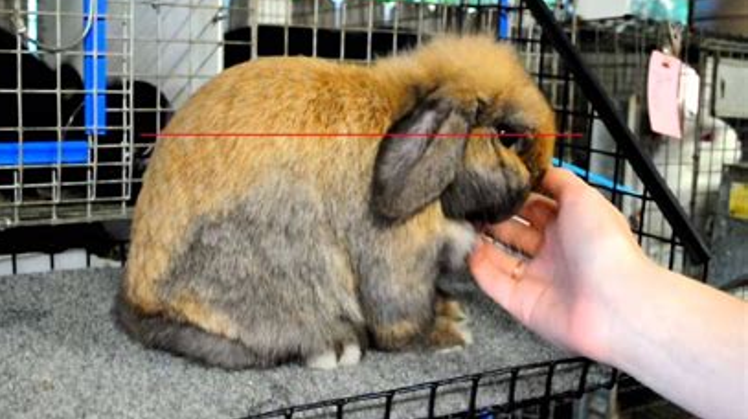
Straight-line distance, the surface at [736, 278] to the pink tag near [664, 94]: 0.315 m.
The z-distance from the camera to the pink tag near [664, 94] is 1.171 m.
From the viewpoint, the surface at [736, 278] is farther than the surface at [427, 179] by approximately 0.497 m.
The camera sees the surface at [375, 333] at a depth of 0.942 m.
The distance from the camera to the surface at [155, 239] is 0.919 m.
